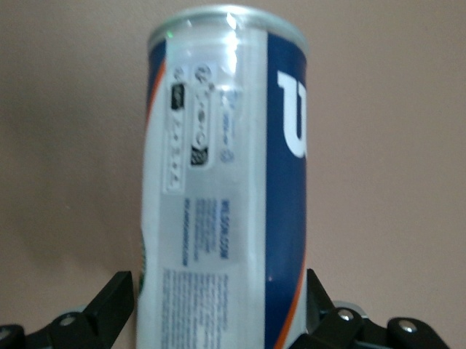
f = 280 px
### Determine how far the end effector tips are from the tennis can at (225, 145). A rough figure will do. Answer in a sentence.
The distance separating the tennis can from the fingertips is 10 cm.

